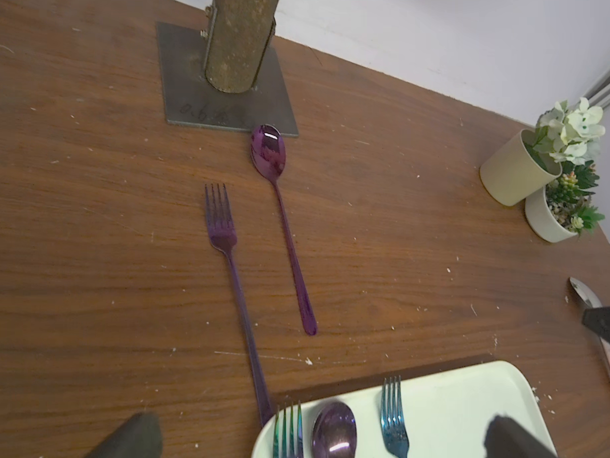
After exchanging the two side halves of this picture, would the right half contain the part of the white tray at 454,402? No
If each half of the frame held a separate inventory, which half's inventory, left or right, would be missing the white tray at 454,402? Left
